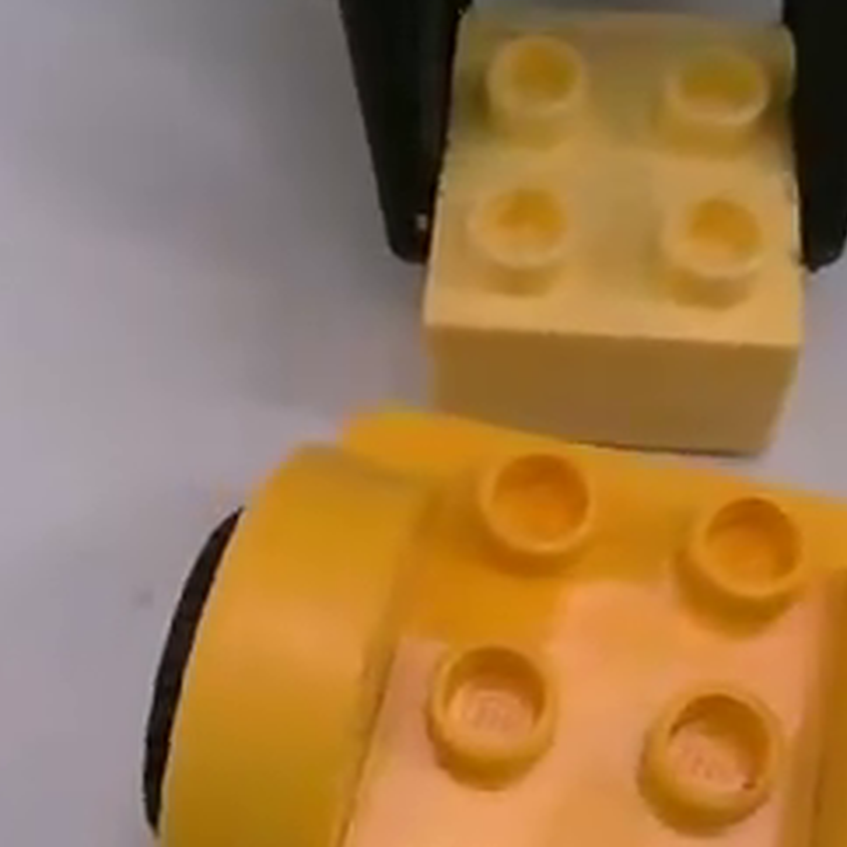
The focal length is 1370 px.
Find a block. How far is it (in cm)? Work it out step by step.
Location: (614, 274)
Endpoints: (434, 214), (797, 241)
Apparent span = √((797 - 434)² + (241 - 214)²) = 364 px
Physical span ≈ 3.1 cm
Depth = focal length × physical span / apparent span = 1370 × 3.1 / 364 = 11.7 cm
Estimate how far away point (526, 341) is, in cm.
11.3
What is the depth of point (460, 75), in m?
0.123
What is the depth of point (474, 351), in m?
0.115
